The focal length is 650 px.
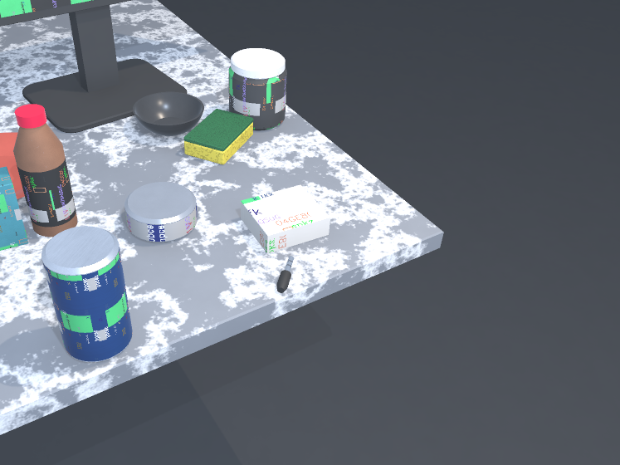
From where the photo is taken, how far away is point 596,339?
158.3 cm

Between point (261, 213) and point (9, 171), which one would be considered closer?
point (261, 213)

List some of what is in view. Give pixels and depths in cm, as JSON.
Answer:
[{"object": "sponge", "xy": [218, 136], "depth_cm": 91.8}, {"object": "bowl", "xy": [168, 112], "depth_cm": 100.3}, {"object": "can", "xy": [161, 212], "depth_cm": 76.4}]

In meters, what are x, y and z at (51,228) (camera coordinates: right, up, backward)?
(-0.304, 0.004, -0.763)

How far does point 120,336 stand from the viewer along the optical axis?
0.626 metres

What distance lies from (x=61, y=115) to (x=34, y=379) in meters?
0.492

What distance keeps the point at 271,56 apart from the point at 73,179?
1.111 feet

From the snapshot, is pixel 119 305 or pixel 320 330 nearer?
pixel 119 305

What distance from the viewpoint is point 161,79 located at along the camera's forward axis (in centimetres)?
108.7

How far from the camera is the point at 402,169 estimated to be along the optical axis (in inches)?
83.60

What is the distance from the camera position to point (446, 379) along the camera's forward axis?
4.777 feet

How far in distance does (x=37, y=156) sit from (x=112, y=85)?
0.387 metres

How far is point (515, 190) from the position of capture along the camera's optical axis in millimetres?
2070

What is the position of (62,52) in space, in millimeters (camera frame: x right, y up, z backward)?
(-445, 324, -1166)

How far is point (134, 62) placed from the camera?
1.130 m

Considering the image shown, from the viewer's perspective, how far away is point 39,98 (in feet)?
3.313

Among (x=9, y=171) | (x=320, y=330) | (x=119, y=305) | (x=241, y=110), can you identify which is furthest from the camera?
(x=320, y=330)

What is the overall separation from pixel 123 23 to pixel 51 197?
670 mm
